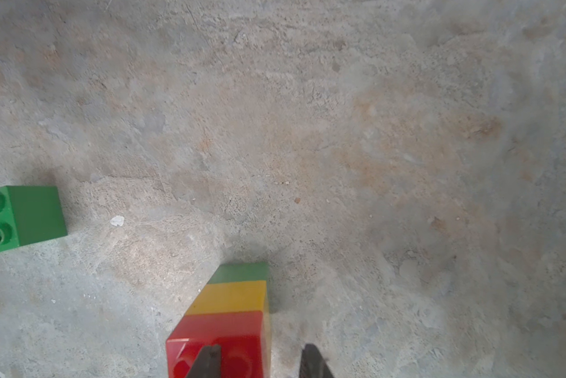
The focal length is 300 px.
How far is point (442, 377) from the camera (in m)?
0.19
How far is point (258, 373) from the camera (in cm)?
9.3
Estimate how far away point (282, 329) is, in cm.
19.3
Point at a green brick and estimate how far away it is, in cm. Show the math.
Location: (8, 217)
Opposite edges: (0, 187), (16, 247)
Apparent size = √((16 − 0)² + (247 − 187)²) = 62 px
Physical size ≈ 3.2 cm
Distance = focal length × physical size ÷ apparent size = 300 × 3.2 ÷ 62 = 15.5 cm
